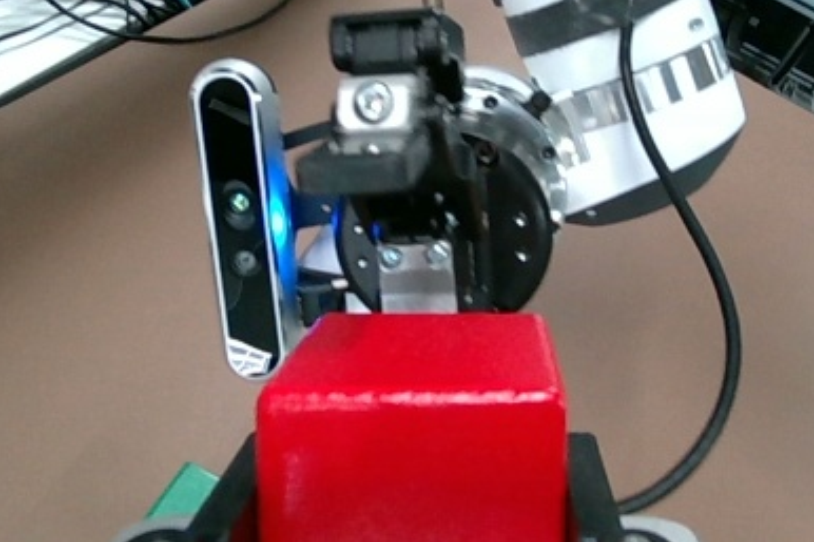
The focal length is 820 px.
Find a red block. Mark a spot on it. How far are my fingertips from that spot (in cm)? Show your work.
Where the fingertips would meet: pixel (419, 476), depth ~ 16.4 cm
Red block: pixel (410, 431), depth ~ 12.6 cm
Ahead = object depth - fingertip depth = 12.6 - 16.4 = -3.8 cm
Right of the fingertips ~ 0.1 cm
Down from the fingertips ~ -2.2 cm
Total distance = sqrt(ahead**2 + right**2 + down**2) = sqrt((-3.8)**2 + 0.1**2 + (-2.2)**2) = 4.4 cm
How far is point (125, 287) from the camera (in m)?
0.585
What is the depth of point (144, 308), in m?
0.579
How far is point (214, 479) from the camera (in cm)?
45.1
